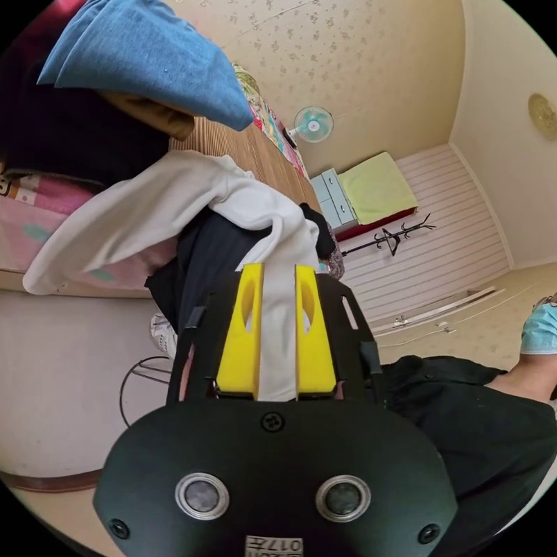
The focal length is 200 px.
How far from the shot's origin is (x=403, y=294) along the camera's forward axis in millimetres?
4212

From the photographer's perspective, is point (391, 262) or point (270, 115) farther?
point (391, 262)

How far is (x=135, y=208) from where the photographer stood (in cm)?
39.5

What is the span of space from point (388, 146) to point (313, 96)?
229.3 cm

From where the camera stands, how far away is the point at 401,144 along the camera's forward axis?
327.5 cm

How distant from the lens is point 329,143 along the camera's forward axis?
10.639ft

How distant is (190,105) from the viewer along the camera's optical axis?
9.80 inches

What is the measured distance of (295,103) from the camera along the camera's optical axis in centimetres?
226.9

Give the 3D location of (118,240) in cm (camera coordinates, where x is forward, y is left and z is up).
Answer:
(41.7, 43.0, 9.7)

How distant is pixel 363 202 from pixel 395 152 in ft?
5.16

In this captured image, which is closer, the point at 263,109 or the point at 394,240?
the point at 263,109

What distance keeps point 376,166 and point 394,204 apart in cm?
99.4

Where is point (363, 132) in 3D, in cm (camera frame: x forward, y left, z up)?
(299.6, -167.2, 287.6)

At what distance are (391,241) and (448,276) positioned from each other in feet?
5.43

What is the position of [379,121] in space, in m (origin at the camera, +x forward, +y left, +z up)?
(2.679, -1.915, 2.991)

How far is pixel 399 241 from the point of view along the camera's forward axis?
4059 mm

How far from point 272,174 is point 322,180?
10.437ft

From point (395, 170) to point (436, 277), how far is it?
2.65 meters

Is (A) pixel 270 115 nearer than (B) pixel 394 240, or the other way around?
(A) pixel 270 115

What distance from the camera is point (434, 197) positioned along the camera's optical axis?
3492 mm

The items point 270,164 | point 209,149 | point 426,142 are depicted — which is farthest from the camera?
point 426,142

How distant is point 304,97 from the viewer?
2183 mm

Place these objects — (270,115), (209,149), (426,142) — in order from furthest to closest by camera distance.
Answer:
(426,142) → (270,115) → (209,149)
